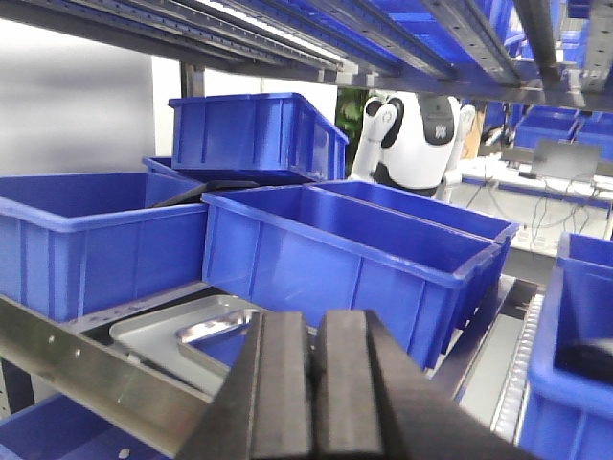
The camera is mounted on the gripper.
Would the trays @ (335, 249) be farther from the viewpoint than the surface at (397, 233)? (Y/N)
N.
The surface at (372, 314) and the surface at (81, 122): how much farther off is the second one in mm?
1127 mm.
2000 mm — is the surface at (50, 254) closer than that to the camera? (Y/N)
Y.
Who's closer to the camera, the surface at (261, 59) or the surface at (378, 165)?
The surface at (261, 59).
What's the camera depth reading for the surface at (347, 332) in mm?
110 mm.
